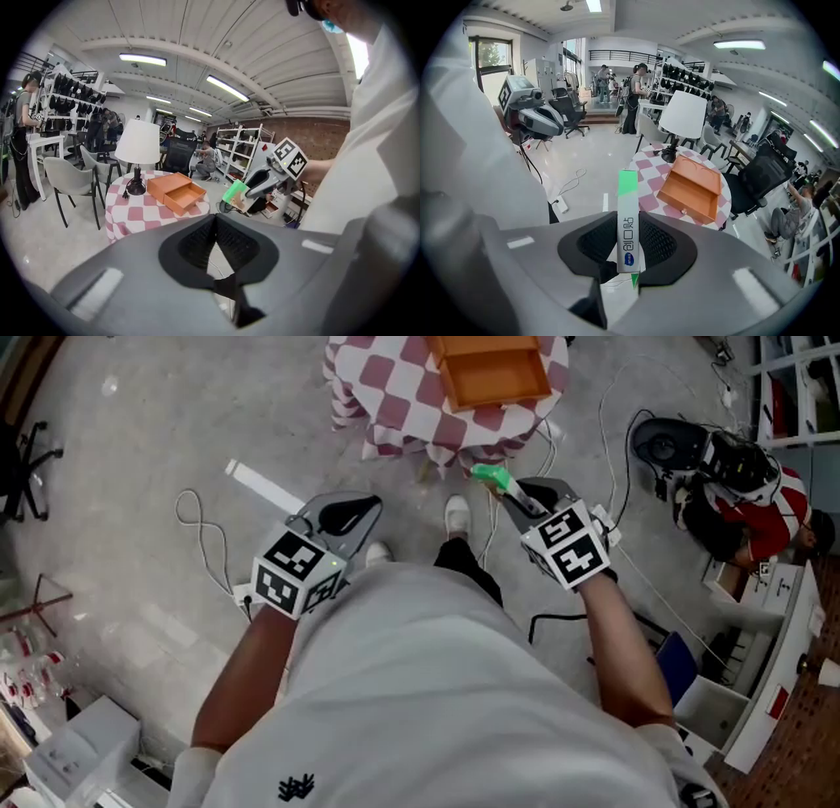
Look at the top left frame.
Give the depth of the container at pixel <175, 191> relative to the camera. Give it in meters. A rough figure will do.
Estimated at 0.54 m.

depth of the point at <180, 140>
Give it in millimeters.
The point at <180, 140> sits about 1629 mm away.

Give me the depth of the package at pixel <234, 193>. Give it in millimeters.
Maybe 274 mm.

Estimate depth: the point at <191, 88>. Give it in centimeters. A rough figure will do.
That's 311 cm.

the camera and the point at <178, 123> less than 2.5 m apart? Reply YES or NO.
NO.

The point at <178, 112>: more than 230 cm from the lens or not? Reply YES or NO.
YES.

